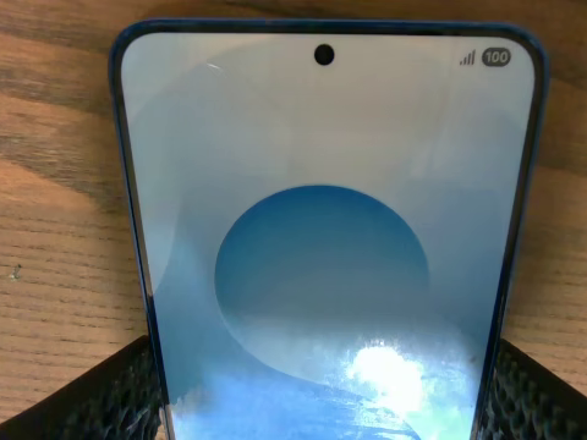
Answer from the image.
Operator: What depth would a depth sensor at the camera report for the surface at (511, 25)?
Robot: 68 millimetres
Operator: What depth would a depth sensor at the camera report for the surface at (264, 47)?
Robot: 70 millimetres
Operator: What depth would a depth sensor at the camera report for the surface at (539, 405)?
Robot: 65 millimetres
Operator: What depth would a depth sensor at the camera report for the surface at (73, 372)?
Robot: 105 millimetres
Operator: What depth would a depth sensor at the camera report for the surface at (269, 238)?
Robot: 81 millimetres
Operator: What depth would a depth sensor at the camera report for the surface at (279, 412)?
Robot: 96 millimetres
